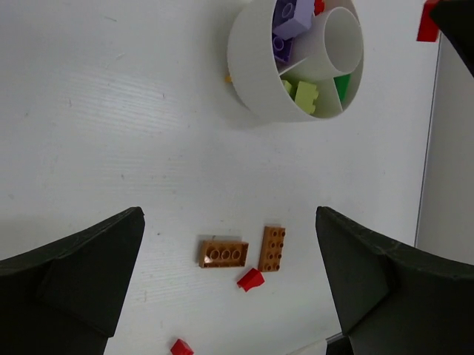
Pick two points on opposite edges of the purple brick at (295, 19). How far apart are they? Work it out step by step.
Real size ≈ 3.4 cm
Edges: (273, 19), (311, 19)
Size in pixels = 311 − 273 = 38 px
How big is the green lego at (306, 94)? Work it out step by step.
Real size ≈ 2.9 cm
Edges: (303, 110), (309, 83)
Size in pixels = √((309 − 303)² + (110 − 83)²) = 28 px
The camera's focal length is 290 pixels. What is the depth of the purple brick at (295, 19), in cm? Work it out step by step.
Depth = focal length × real size ÷ size in pixels = 290 × 3.4 ÷ 38 = 25.9 cm
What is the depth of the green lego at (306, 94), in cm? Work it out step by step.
Depth = focal length × real size ÷ size in pixels = 290 × 2.9 ÷ 28 = 30.0 cm
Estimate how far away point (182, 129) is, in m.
0.32
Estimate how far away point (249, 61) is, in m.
0.28
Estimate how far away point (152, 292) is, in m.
0.32
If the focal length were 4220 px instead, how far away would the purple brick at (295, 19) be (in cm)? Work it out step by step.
Depth = focal length × real size ÷ size in pixels = 4220 × 3.4 ÷ 38 = 377.6 cm
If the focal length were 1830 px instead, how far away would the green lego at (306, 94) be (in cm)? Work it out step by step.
Depth = focal length × real size ÷ size in pixels = 1830 × 2.9 ÷ 28 = 189.5 cm
